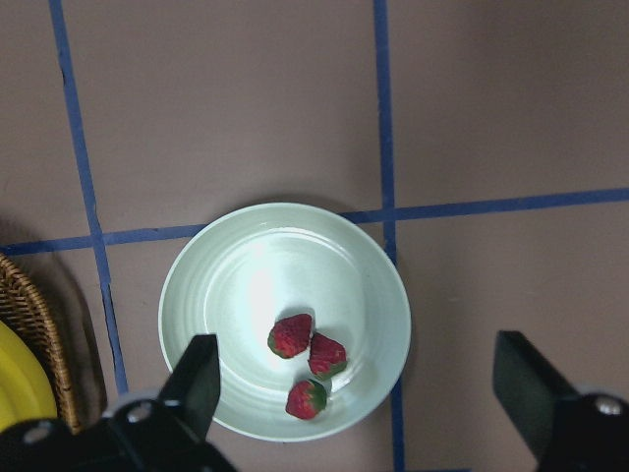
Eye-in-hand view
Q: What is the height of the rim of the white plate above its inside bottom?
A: about 20 mm
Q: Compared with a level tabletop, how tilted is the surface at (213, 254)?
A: about 22°
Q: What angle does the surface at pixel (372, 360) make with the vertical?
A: about 64°
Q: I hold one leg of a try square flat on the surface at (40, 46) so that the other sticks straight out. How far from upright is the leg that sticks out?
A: about 0°
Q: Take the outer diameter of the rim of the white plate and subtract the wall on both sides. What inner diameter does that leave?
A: about 188 mm
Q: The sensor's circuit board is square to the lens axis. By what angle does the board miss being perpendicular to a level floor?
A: about 77°
